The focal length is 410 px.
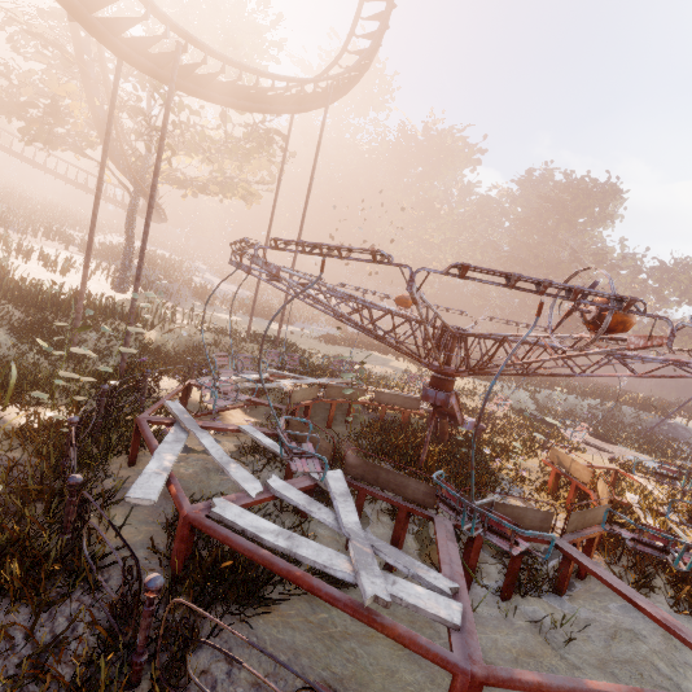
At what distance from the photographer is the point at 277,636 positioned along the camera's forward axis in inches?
176

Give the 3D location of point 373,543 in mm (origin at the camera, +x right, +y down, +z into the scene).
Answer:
(312, 2308, 4889)

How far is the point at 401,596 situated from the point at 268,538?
1.48 metres

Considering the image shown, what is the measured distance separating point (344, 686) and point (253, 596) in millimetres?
1344

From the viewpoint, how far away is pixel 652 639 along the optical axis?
577 cm

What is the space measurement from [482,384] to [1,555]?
23243 mm

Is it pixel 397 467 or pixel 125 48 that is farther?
pixel 125 48

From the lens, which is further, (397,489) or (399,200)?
(399,200)

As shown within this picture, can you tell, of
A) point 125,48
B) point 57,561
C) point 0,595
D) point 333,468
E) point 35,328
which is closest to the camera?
point 0,595

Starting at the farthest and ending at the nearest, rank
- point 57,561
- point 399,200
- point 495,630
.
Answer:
point 399,200 > point 495,630 > point 57,561

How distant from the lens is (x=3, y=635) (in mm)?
3321

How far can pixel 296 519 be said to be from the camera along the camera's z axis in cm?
715

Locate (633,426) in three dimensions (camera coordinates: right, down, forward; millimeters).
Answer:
(18035, 5092, 27149)

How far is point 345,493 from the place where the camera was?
5805 mm

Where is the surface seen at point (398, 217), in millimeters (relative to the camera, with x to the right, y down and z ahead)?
(7914, -19919, 64238)

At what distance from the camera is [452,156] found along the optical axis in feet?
217

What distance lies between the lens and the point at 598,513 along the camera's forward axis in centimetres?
703

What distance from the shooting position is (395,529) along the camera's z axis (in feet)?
20.6

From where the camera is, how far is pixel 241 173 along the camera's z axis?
95.2ft

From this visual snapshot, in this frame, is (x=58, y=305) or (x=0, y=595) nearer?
(x=0, y=595)

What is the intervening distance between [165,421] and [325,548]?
4.09m

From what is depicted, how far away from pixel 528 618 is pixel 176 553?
4868mm

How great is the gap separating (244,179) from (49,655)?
97.4 feet
